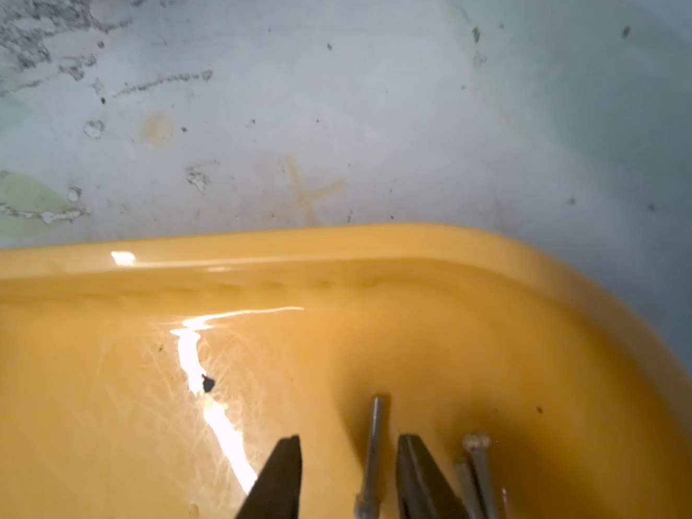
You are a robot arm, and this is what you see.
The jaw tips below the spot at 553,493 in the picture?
No.
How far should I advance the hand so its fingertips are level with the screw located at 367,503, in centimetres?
0.8 centimetres.
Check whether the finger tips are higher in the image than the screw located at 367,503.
Yes.
